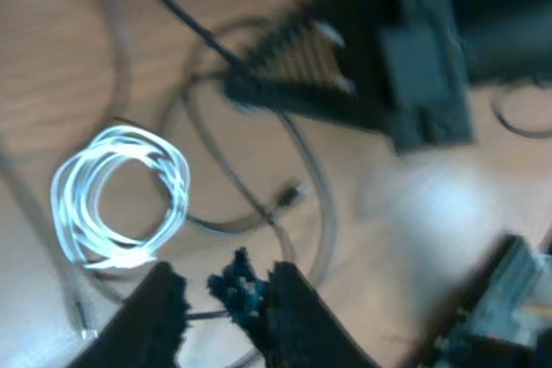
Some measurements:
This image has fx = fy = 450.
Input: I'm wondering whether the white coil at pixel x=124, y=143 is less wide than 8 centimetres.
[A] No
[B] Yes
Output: A
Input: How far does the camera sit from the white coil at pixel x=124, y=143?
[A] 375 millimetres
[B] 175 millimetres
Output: A
